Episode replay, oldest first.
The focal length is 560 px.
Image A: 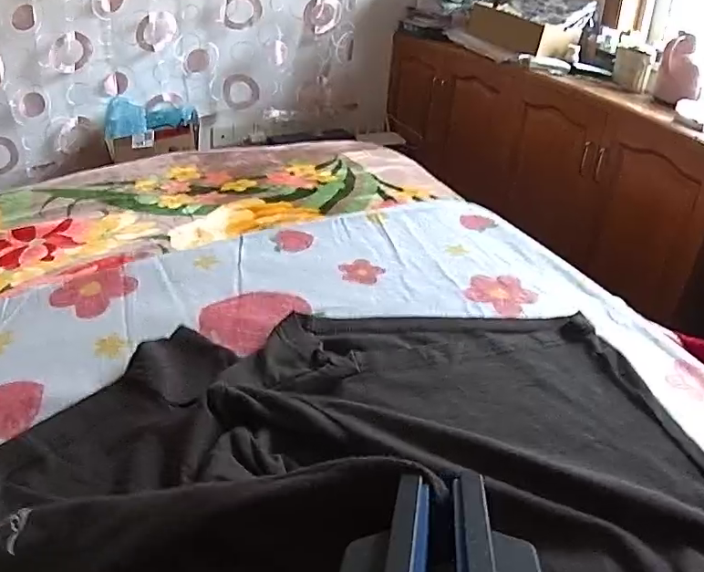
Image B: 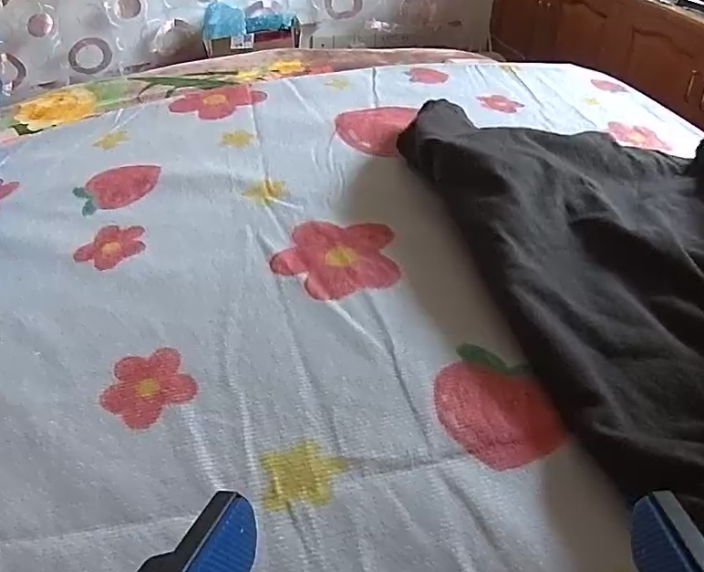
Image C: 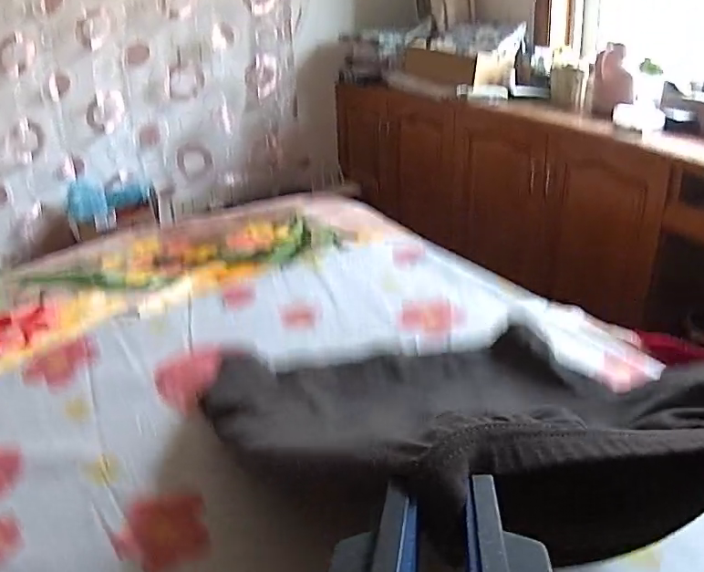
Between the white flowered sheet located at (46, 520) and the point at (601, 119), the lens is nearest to the white flowered sheet located at (46, 520).
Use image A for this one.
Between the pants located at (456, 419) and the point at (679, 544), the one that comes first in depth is the point at (679, 544).
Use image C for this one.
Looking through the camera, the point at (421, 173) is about 200 centimeters away.
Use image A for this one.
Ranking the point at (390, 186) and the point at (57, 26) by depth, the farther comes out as the point at (57, 26).
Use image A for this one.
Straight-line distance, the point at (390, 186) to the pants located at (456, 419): 107 centimeters.
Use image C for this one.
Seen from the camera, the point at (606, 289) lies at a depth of 145 centimeters.
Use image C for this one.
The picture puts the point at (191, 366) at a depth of 41 centimeters.
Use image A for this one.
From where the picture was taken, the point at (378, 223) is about 50 centimeters away.
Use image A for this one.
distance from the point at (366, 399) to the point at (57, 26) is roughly 193 centimeters
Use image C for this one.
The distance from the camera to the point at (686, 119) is 137 centimeters.
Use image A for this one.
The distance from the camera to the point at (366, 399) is 30 centimeters.
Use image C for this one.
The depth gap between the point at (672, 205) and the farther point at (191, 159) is 88 centimeters.
